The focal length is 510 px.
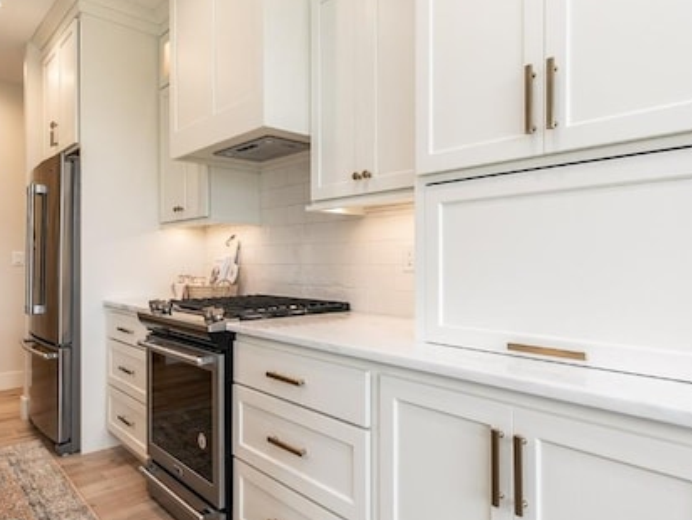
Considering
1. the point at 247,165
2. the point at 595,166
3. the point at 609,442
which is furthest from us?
the point at 247,165

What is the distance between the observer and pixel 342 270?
8.54 ft

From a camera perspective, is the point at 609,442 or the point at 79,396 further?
the point at 79,396

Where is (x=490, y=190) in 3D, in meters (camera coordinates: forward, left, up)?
(1.32, -0.38, 0.18)

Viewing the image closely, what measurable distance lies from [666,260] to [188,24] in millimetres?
2516

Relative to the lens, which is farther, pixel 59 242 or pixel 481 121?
pixel 59 242

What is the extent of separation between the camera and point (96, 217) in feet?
10.8

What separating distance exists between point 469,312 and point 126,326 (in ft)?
7.57

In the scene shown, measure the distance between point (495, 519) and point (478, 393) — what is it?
10.8 inches

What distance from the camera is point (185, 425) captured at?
7.35 ft

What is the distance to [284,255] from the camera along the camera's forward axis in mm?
3002

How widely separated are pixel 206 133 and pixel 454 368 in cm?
186

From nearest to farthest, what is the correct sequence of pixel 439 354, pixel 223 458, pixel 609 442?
pixel 609 442, pixel 439 354, pixel 223 458

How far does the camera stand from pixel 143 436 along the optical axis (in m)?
2.81

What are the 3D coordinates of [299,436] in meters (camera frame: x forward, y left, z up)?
(1.68, 0.15, -0.57)

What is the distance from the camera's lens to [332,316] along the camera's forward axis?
234 cm

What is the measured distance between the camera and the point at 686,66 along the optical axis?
38.2 inches

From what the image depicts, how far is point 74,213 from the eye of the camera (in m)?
3.23

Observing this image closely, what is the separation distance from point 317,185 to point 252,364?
31.9 inches

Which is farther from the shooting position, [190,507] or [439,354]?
[190,507]

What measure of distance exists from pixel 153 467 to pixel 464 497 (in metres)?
1.80

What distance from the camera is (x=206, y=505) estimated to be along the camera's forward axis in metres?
2.09

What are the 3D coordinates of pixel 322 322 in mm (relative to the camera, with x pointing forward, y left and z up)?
(2081, 89, -253)
